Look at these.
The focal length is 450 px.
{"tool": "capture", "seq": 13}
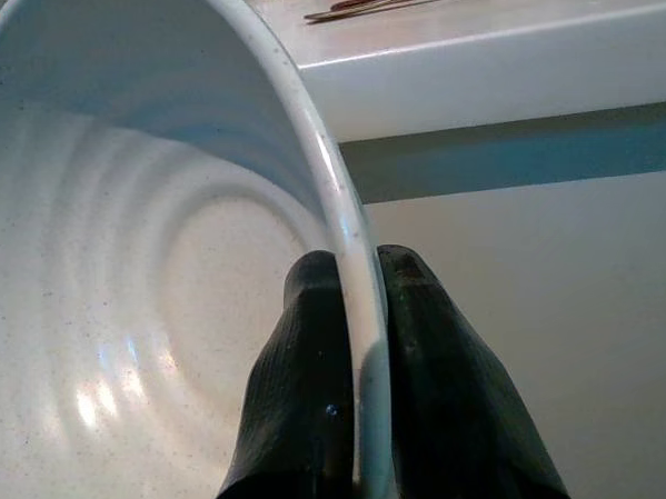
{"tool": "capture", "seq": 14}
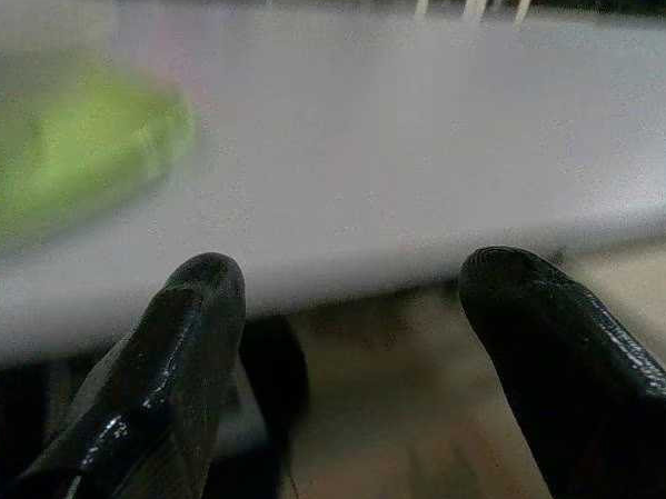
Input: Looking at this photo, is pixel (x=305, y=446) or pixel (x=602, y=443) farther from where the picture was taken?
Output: Pixel (x=305, y=446).
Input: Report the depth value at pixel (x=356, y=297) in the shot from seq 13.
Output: It's roughly 61 mm from the lens.
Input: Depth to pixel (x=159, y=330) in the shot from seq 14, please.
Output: Approximately 66 mm.
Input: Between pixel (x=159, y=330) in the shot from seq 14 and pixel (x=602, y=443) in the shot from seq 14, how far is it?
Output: Somewhere around 64 mm.
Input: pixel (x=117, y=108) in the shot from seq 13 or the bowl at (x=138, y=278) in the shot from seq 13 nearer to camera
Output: Pixel (x=117, y=108) in the shot from seq 13 is closest.
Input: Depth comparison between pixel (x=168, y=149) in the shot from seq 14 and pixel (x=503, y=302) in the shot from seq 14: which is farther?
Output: Pixel (x=168, y=149) in the shot from seq 14, by depth.
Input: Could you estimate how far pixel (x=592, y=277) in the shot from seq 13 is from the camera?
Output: Somewhere near 267 mm.
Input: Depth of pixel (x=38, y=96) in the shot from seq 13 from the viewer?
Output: About 128 mm.
